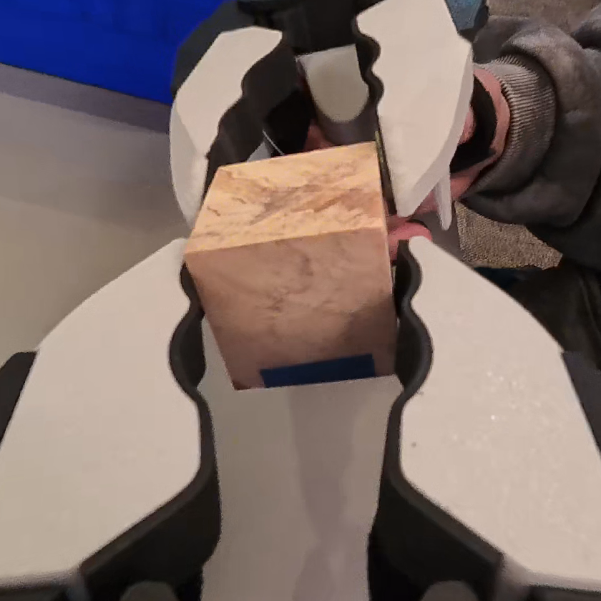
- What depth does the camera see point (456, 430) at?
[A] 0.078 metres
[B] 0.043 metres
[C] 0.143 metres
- A
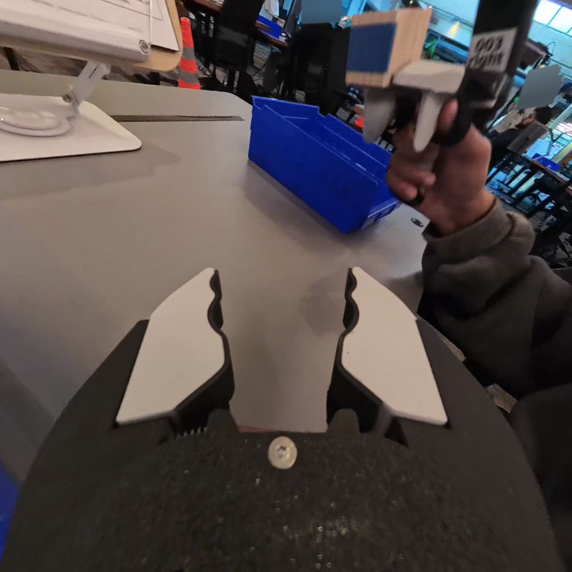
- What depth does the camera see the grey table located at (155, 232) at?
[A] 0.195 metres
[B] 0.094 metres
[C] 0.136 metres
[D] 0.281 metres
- D
